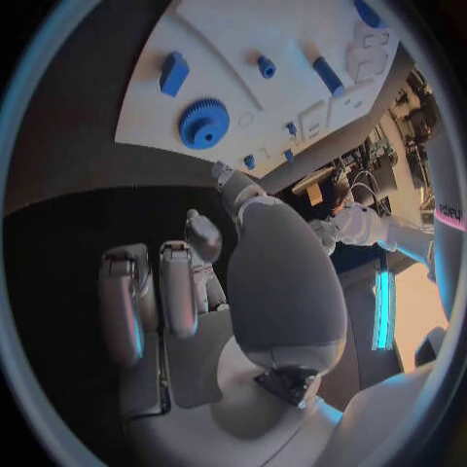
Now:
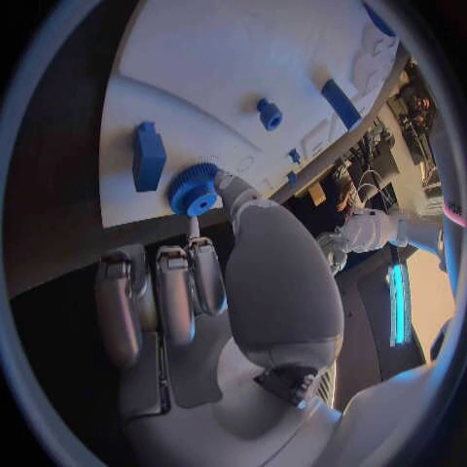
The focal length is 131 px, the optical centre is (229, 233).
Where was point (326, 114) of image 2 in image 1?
[323, 96]
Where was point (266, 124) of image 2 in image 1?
[262, 72]
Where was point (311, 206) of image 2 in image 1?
[308, 206]
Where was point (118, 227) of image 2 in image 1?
[127, 145]
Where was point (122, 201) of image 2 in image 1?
[138, 116]
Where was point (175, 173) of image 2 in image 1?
[187, 104]
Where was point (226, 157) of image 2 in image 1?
[230, 104]
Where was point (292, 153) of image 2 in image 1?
[289, 125]
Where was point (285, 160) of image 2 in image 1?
[283, 131]
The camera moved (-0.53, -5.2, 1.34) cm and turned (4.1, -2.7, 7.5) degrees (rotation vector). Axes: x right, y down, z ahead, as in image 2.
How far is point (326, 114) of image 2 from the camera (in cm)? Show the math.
Same point in image 1: (323, 96)
Lens distortion: too large to triangulate
Estimated depth ≈ 12.6 cm
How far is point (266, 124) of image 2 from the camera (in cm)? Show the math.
Same point in image 1: (262, 72)
Lens distortion: too large to triangulate
Estimated depth ≈ 6.8 cm
